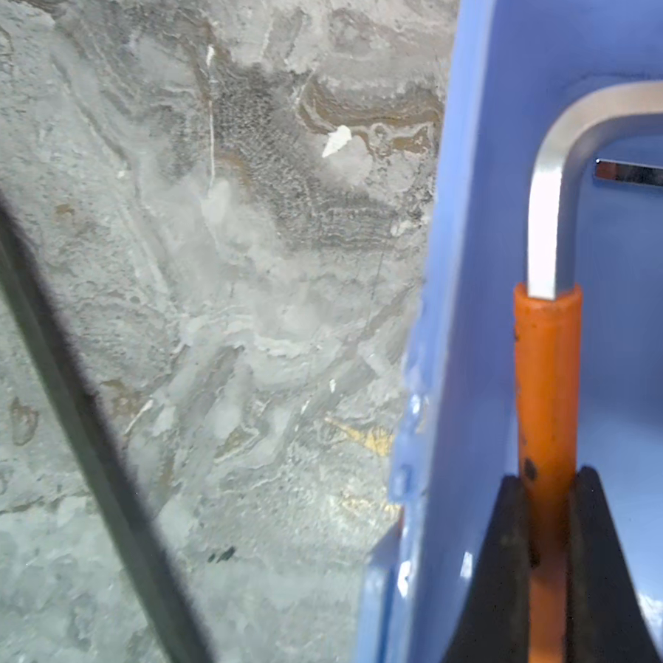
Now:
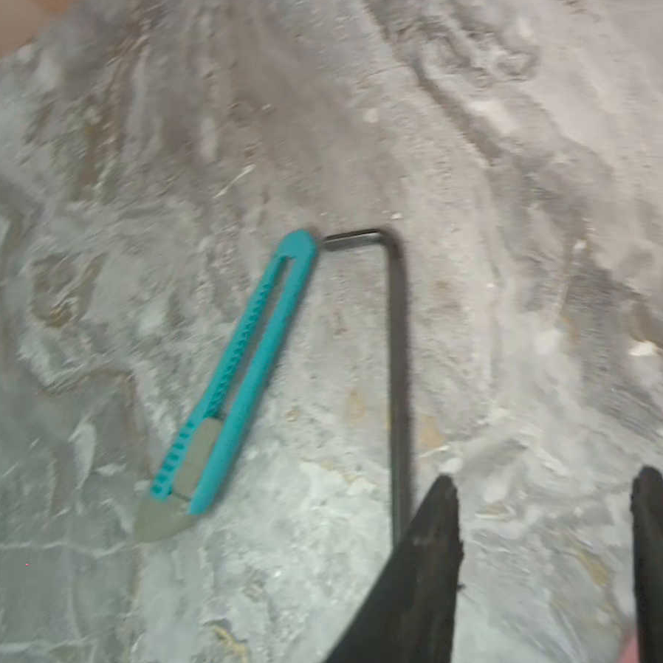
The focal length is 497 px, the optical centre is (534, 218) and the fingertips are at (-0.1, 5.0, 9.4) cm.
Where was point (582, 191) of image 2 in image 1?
out of view
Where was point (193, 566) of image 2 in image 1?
out of view
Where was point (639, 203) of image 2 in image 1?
out of view
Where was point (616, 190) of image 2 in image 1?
out of view
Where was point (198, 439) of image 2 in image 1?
out of view
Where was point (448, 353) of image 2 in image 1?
[106, 289]
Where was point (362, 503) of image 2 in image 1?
[80, 525]
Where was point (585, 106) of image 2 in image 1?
out of view
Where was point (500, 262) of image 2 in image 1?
[121, 137]
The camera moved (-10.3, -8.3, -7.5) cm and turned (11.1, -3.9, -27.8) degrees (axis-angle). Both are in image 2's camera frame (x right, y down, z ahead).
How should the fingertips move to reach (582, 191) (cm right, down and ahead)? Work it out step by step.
In image 1: out of view, so can't triangulate
Estimated depth ≈ 29.3 cm
Right of the camera = (x - centre x) · depth / focal length = (582 - 534) · 29.3 / 497 = 2.8 cm
Down from the camera = (y - centre y) · depth / focal length = (191 - 218) · 29.3 / 497 = -1.6 cm
From the fingertips = (right, down, depth) - fingertips = (2.8, -1.6, 29.3) - (-0.1, 5.0, 9.4) = (2.9, -6.6, 19.9) cm
Would closing now pinch that exact spot? no
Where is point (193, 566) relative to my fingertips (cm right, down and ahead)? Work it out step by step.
In image 1: out of view, so can't triangulate
Estimated depth ≈ 24.9 cm
Right of the camera ≈ -17.1 cm
Down from the camera ≈ 16.4 cm
From the fingertips = (right, down, depth) - fingertips = (-17.1, 16.4, 24.9) - (-0.1, 5.0, 9.4) = (-17.0, 11.4, 15.5) cm
Would closing now pinch that exact spot? no
